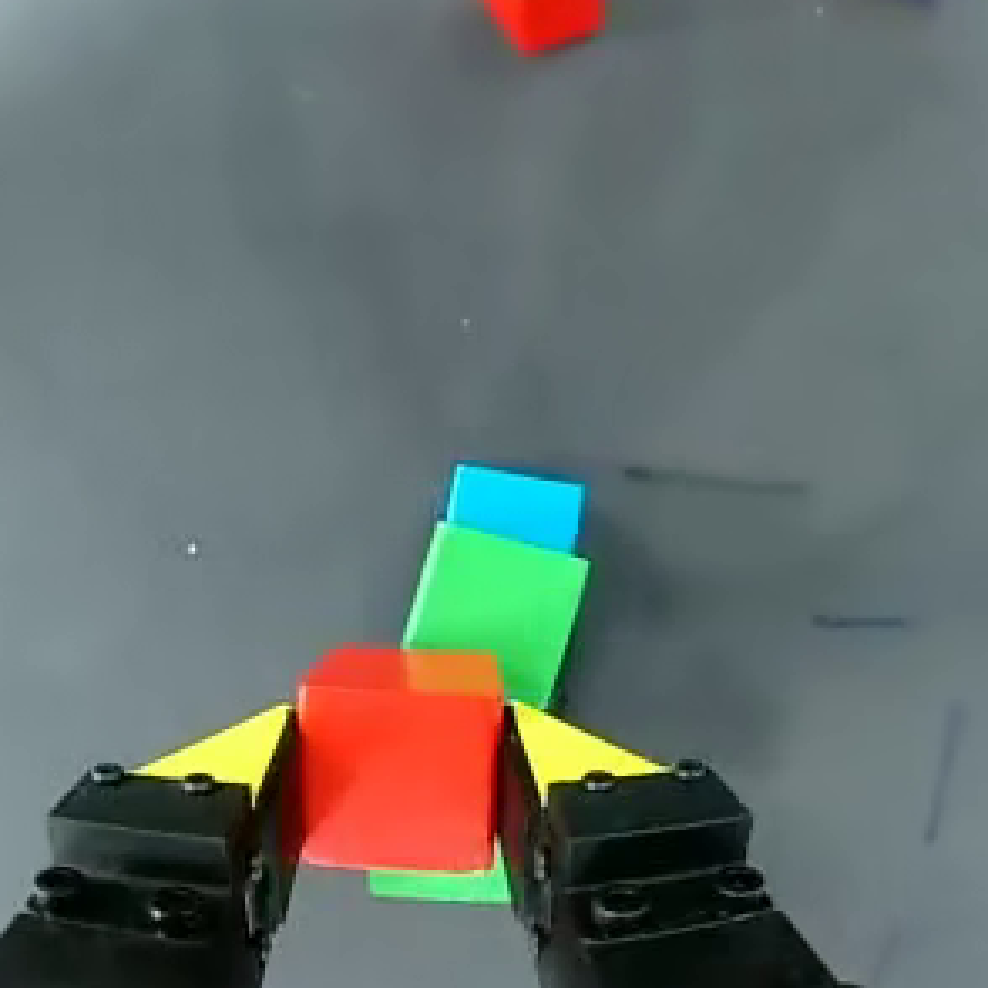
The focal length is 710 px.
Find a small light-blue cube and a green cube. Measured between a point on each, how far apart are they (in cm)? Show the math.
Small light-blue cube: at (512, 505), depth ≈ 15.8 cm
Green cube: at (495, 596), depth ≈ 12.9 cm
Offset in the image plane ≈ 1.6 cm
Depth offset = 15.8 − 12.9 = 2.9 cm
Straight-line distance = √(offset in the image plane² + depth offset²) = √(1.6² + 2.9²) = 3.3 cm
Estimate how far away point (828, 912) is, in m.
0.161
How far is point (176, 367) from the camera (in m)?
0.206
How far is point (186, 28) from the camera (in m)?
0.222
